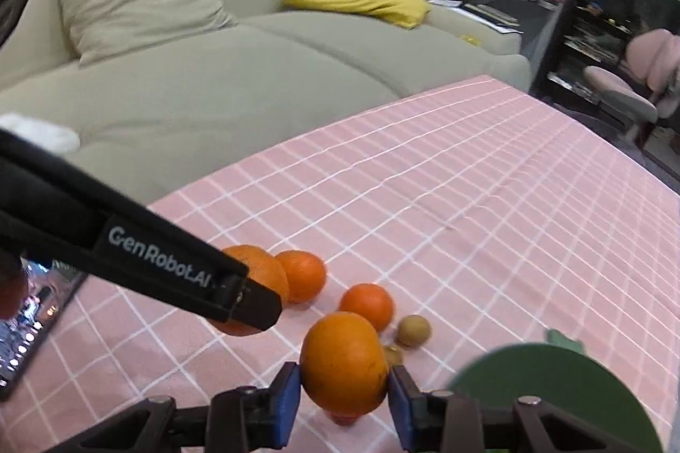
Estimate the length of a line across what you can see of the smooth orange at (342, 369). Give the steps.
Physical size ≈ 3.6 cm
Edge pixels: (326, 315), (357, 416)
Apparent size = √((357 - 326)² + (416 - 315)²) = 106 px
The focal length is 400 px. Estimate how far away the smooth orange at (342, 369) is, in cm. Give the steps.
Distance = focal length × physical size / apparent size = 400 × 3.6 / 106 = 13.6 cm
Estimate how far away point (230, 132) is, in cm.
51.4
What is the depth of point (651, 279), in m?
0.461
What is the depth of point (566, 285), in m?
0.412
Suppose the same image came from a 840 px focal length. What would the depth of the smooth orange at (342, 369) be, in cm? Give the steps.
Distance = focal length × physical size / apparent size = 840 × 3.6 / 106 = 28.5 cm
